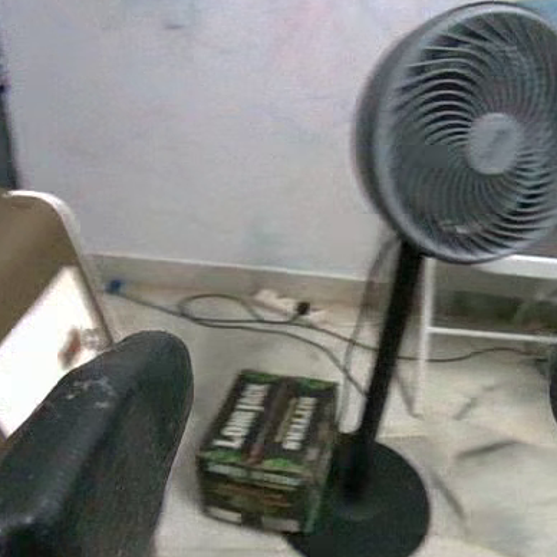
Query: Any idea how wide the box at pixel (264, 454) is (cm)?
Result: My estimate is 19.9 cm.
